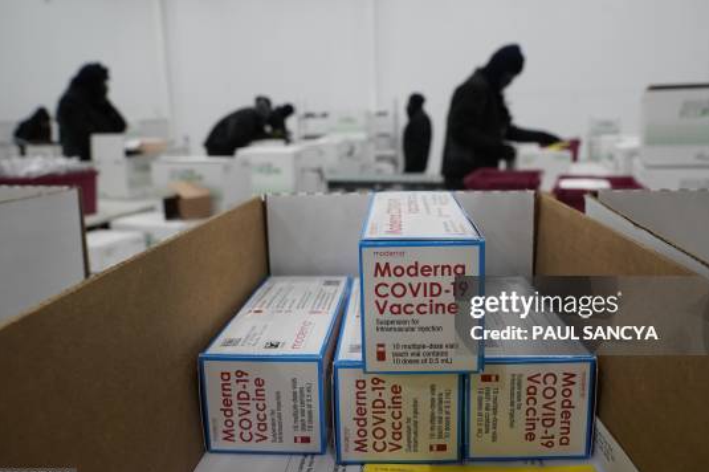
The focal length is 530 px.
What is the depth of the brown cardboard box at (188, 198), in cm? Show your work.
Edge pixels: (162, 200), (213, 200)
True span ≈ 7.4 cm
Span in pixels = 213 − 162 = 51 px
Distance from the camera = focal length × true span ÷ span in pixels = 530 × 7.4 ÷ 51 = 76.9 cm
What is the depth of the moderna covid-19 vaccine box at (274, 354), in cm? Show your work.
Edge pixels: (276, 275), (276, 453)
True span ≈ 9.2 cm
Span in pixels = 453 − 275 = 178 px
Distance from the camera = focal length × true span ÷ span in pixels = 530 × 9.2 ÷ 178 = 27.4 cm
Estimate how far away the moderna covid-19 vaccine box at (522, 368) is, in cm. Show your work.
Edge pixels: (520, 276), (520, 459)
True span ≈ 9.2 cm
Span in pixels = 459 − 276 = 183 px
Distance from the camera = focal length × true span ÷ span in pixels = 530 × 9.2 ÷ 183 = 26.6 cm
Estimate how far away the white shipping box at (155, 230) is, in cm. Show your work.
Edge pixels: (109, 226), (203, 220)
True span ≈ 13.5 cm
Span in pixels = √((203 − 109)² + (226 − 220)²) = 94 px
Distance from the camera = focal length × true span ÷ span in pixels = 530 × 13.5 ÷ 94 = 76.1 cm
